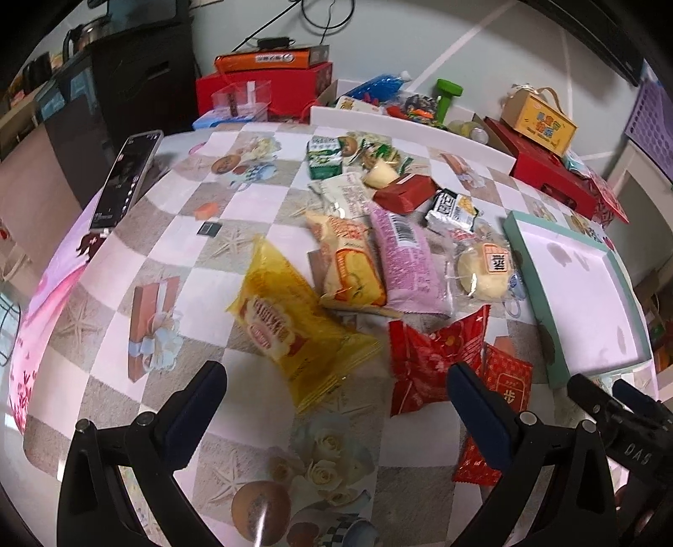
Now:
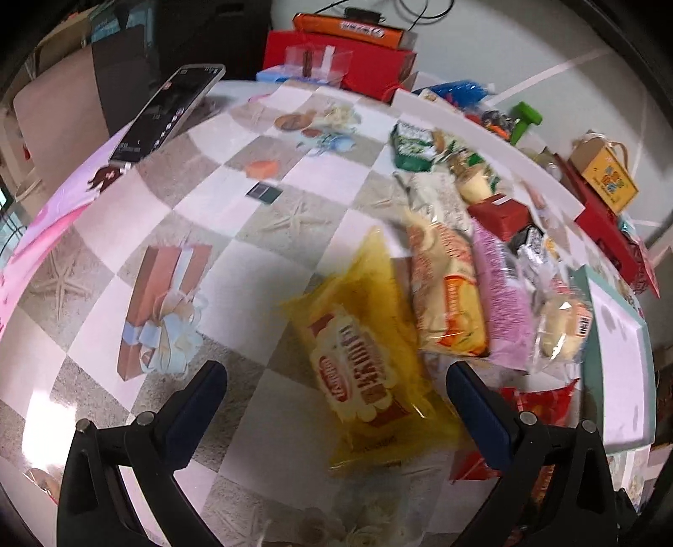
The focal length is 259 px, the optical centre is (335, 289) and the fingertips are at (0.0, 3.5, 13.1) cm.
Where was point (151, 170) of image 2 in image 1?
[125, 231]
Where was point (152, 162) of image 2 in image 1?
[124, 225]
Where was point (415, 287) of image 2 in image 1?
[325, 268]
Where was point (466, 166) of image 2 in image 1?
[374, 159]
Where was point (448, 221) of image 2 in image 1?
[353, 211]
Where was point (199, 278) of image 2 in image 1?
[174, 300]
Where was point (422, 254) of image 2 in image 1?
[323, 242]
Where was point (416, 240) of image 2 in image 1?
[319, 233]
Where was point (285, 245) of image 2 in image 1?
[228, 263]
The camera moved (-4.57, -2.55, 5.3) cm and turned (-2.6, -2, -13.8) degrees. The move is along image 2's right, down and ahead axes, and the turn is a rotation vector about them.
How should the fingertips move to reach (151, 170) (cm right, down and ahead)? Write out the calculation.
Match in image 1: (125, 231)
Lens distortion: too large to triangulate
Depth by eye ≈ 14.9 cm
Right of the camera ≈ -14.4 cm
Down from the camera ≈ -9.3 cm
Offset = (right, down, depth) - fingertips = (-14.4, -9.3, 14.9) - (0.0, 3.5, 13.1) = (-14.4, -12.8, 1.8) cm
If I closed now, would that point be between the fingertips? no
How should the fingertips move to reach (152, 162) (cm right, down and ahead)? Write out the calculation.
Match in image 1: (124, 225)
Lens distortion: too large to triangulate
Depth by eye ≈ 14.8 cm
Right of the camera ≈ -14.4 cm
Down from the camera ≈ -10.0 cm
Offset = (right, down, depth) - fingertips = (-14.4, -10.0, 14.8) - (0.0, 3.5, 13.1) = (-14.4, -13.5, 1.7) cm
If I closed now, would that point be between the fingertips? no
